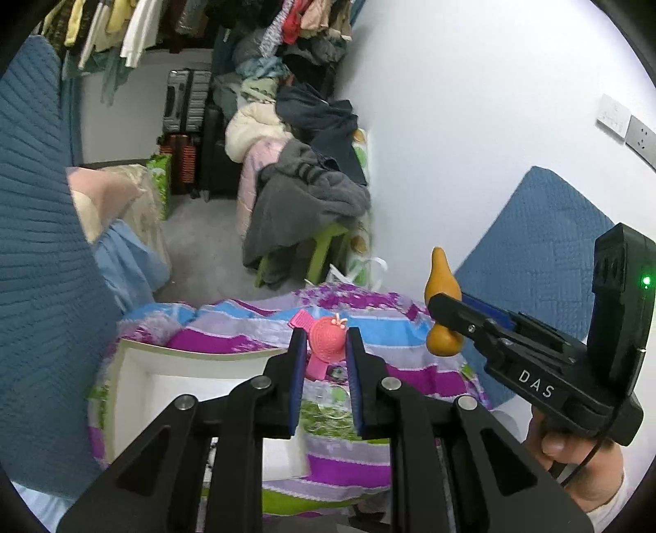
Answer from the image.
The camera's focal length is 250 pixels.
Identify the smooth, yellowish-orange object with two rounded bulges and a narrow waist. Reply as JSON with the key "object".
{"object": "gourd"}
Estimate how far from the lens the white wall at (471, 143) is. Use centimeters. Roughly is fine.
54 cm
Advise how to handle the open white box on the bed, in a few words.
Grip one side wall gently and keep it level.
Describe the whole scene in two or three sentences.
A black two-fingered gripper reaches over a bed with a colourful striped cover, where an open white box sits near a small pink item. A hand on the right is by a black device holding a yellowish gourd. Behind the bed are a heap of clothes, hanging garments and some suitcases against pale walls.
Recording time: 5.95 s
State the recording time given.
The recording time is 5.95 s.
